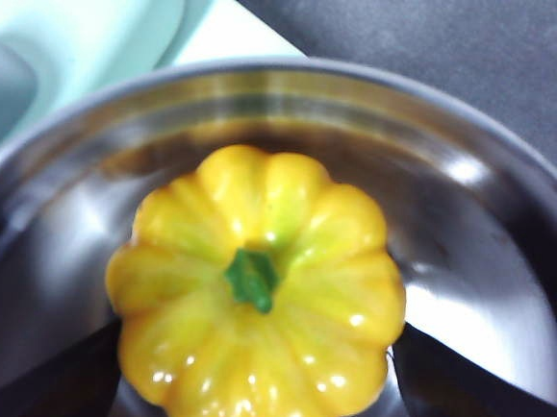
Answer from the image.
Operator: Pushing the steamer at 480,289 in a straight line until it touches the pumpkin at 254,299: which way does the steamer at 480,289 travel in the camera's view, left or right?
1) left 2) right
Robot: 1
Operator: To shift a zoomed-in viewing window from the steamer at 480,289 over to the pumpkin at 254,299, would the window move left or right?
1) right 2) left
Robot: 2
